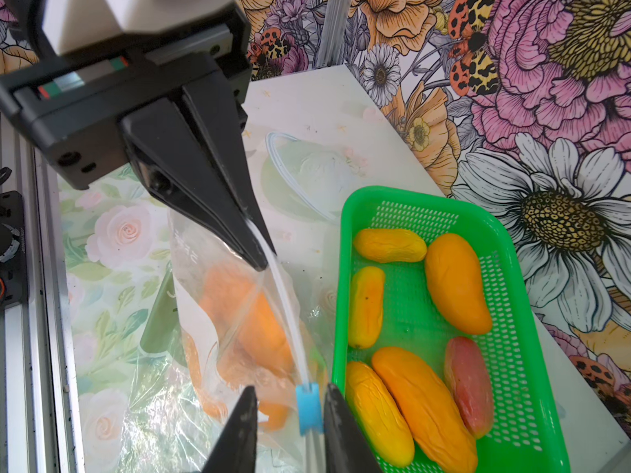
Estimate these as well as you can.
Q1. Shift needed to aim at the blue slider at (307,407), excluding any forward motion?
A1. 0.6 cm right, 0.1 cm down

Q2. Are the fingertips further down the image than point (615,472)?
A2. no

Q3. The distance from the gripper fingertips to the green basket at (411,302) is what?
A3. 41.9 cm

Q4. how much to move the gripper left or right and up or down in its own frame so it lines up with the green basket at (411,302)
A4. 20.1 cm right, 20.4 cm down

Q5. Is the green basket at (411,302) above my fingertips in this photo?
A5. yes

